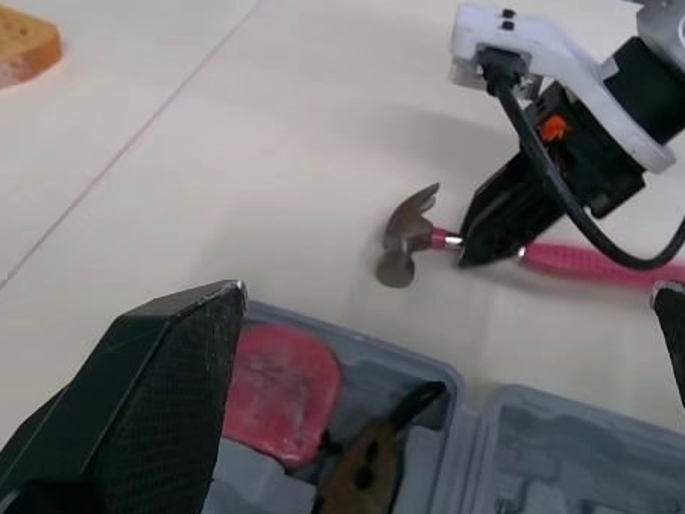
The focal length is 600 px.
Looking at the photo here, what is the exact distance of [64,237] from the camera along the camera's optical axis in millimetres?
330

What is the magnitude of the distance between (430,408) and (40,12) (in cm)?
43.6

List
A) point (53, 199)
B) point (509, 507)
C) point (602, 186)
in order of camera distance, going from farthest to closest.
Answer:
point (53, 199) → point (602, 186) → point (509, 507)

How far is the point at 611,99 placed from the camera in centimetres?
24.8

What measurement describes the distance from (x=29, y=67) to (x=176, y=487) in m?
0.414

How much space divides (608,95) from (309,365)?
176mm

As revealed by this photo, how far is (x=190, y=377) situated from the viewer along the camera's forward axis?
0.079 m

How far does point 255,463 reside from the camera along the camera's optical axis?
0.241 meters

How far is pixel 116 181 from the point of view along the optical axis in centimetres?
36.0

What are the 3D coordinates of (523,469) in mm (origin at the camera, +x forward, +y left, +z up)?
(244, -76, -89)

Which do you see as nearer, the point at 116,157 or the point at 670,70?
the point at 670,70

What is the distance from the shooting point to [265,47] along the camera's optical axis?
0.466 metres

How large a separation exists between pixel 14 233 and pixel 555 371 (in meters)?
0.290

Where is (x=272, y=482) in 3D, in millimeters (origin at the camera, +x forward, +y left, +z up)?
(237, 27, -88)

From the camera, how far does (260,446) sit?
0.243m

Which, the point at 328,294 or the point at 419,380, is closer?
the point at 419,380

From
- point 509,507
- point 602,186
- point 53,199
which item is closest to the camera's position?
point 509,507

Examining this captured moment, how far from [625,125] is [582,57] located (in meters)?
0.036

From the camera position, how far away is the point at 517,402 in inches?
10.22

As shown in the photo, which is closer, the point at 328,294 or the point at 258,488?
the point at 258,488

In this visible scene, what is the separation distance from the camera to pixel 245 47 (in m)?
0.465

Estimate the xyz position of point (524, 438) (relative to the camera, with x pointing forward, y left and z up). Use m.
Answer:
(0.252, -0.079, -0.078)
